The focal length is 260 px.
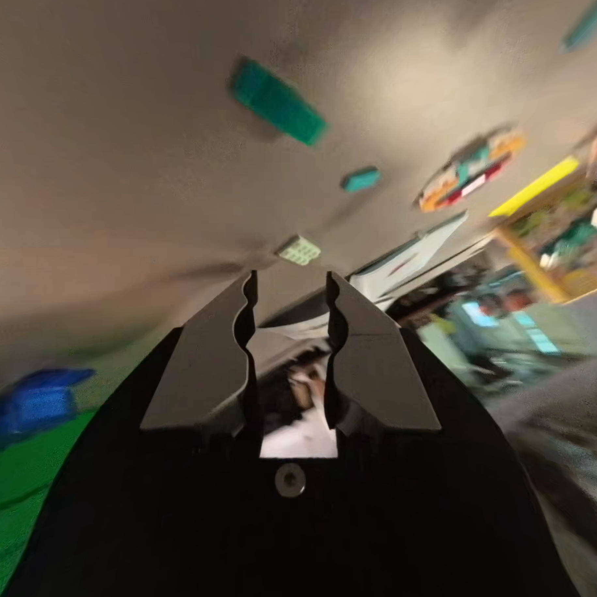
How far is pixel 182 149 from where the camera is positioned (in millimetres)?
73

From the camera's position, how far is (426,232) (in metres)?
0.266

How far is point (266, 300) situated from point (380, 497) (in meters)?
0.180

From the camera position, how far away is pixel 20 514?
17.5 centimetres

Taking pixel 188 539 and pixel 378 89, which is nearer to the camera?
pixel 188 539

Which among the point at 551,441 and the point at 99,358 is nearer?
the point at 99,358

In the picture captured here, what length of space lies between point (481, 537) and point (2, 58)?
113 mm

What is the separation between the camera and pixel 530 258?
1.286 ft

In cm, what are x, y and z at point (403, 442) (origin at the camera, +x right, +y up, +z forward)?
(2.4, -3.3, 6.1)

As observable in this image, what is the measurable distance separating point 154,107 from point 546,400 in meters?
5.813

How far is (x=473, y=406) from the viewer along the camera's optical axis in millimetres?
69

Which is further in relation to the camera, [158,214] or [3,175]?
[158,214]

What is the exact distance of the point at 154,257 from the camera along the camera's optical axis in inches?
4.20

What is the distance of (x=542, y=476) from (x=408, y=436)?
5.129m

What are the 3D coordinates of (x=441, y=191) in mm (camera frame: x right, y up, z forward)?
(92, 69, 172)

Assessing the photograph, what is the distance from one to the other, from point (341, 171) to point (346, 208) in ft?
0.109

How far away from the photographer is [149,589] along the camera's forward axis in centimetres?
3.8

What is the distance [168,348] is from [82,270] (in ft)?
0.152

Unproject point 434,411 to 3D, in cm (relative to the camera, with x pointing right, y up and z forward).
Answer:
(3.4, -2.8, 6.7)

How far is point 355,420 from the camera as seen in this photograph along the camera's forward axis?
6.8 centimetres

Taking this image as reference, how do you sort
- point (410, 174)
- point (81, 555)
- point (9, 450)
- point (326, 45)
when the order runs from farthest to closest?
1. point (9, 450)
2. point (410, 174)
3. point (326, 45)
4. point (81, 555)

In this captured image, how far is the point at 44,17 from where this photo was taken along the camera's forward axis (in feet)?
0.136

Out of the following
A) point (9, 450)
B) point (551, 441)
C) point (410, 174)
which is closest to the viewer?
point (410, 174)
